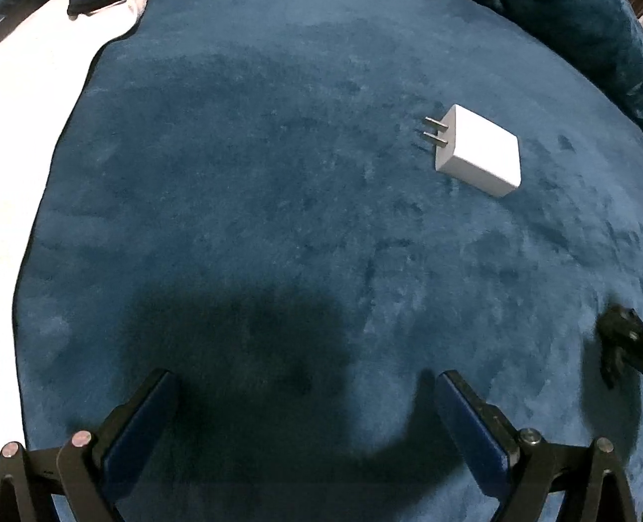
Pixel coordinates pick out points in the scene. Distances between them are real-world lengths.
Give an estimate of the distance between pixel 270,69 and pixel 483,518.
282 millimetres

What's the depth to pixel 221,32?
181 millimetres

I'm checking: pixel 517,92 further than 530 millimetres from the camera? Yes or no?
no

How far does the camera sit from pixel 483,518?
95 millimetres

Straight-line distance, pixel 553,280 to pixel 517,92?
201 millimetres

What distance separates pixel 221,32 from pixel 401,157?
173 millimetres

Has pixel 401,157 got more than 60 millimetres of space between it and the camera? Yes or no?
yes

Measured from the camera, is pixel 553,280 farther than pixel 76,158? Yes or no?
yes

